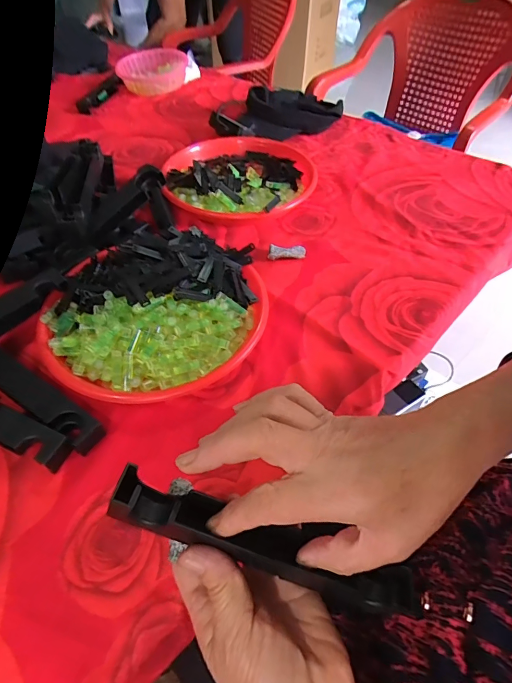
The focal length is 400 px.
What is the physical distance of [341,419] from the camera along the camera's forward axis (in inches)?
10.29

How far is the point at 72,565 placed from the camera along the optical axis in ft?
1.053

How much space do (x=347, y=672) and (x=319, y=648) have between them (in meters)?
0.018

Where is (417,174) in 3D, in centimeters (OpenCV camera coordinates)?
(28.7, -29.7, 71.6)

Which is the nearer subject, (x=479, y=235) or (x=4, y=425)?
(x=4, y=425)

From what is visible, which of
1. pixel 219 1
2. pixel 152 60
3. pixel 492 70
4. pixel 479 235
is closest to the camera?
pixel 479 235

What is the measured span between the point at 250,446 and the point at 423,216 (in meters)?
0.552

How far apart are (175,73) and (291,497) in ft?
3.517

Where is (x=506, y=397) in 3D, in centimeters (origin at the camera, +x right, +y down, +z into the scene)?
(17.0, 3.8, 27.3)

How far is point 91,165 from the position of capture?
59.2 centimetres

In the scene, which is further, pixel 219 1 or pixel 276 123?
pixel 219 1

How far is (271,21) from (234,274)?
1014 mm

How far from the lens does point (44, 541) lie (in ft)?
1.089

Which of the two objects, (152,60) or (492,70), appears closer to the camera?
(152,60)

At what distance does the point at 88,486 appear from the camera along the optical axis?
363mm

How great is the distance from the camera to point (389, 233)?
23.50 inches

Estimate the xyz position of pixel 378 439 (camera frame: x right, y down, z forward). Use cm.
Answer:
(7.3, 5.8, 24.0)

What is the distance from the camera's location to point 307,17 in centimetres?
158.7

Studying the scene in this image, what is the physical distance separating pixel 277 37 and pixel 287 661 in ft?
4.310

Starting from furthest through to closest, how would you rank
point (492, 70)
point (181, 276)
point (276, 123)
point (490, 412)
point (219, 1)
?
point (219, 1), point (492, 70), point (276, 123), point (181, 276), point (490, 412)

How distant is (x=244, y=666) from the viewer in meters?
0.208

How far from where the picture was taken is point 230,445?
0.224m

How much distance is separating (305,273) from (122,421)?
297 mm
